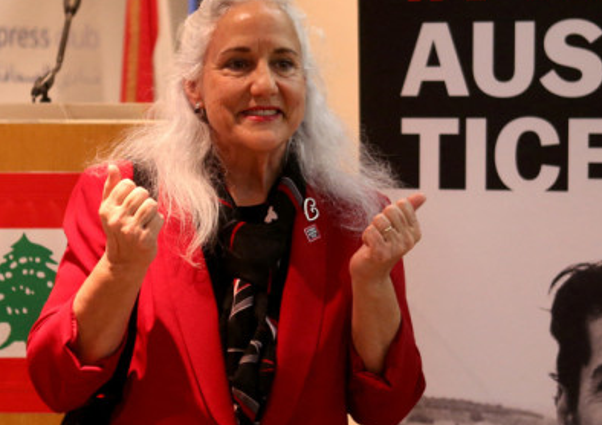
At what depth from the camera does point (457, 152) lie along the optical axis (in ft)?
7.33

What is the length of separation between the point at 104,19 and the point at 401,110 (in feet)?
7.50

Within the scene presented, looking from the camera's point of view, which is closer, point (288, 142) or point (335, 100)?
point (288, 142)

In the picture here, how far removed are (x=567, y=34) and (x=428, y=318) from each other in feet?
2.18

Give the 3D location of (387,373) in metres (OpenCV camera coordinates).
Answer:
(0.13, 0.24, 1.59)

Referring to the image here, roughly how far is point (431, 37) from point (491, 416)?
2.68 feet

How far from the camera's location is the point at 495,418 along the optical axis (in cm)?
227

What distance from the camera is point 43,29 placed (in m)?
4.12

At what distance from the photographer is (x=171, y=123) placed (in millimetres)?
1700

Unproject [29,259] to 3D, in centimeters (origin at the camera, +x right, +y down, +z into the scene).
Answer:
(-56, 10, 219)

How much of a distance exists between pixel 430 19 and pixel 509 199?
41 centimetres

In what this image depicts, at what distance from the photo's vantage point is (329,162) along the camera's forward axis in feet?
5.69

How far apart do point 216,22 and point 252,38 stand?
0.26 ft

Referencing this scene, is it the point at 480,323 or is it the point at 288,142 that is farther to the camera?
the point at 480,323

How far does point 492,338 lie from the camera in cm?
226

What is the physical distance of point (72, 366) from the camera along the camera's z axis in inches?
58.2

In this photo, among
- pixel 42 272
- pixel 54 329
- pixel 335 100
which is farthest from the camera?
pixel 335 100

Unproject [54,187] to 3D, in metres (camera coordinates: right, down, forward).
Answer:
(-0.51, -0.05, 2.19)

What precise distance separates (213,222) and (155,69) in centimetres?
244

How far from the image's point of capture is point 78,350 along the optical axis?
1.51 metres

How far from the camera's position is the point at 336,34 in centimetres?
388

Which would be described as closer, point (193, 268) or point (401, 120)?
point (193, 268)

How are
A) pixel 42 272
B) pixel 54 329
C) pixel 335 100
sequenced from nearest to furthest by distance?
pixel 54 329 < pixel 42 272 < pixel 335 100
